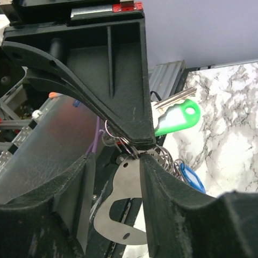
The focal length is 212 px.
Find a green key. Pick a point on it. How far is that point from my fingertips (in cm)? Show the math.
Where the fingertips would meet: at (116, 158), depth ≈ 14.9 cm
Green key: at (179, 118), depth ≈ 13.1 cm
Ahead = object depth − fingertip depth = 13.1 − 14.9 = -1.8 cm
Right of the fingertips ≈ 4.0 cm
Down from the fingertips ≈ -2.7 cm
Distance = √(ahead² + right² + down²) = √((-1.8)² + 4.0² + (-2.7)²) = 5.2 cm
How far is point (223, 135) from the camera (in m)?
0.407
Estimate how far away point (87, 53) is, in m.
0.149
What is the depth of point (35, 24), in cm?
14.5
